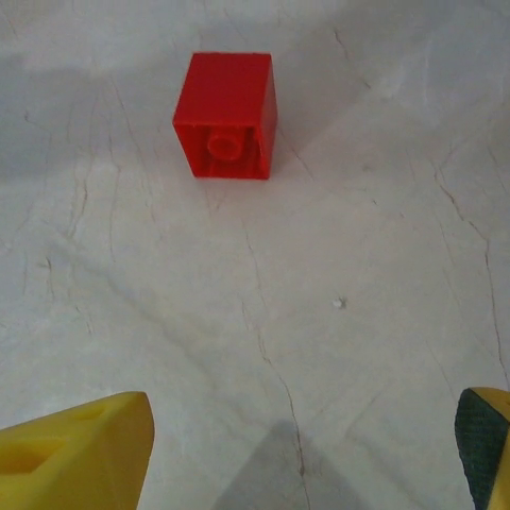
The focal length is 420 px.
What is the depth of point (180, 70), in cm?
20.7
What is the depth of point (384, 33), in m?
0.21
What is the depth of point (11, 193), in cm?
17.6
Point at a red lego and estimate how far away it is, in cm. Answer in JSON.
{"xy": [224, 121], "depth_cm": 14.7}
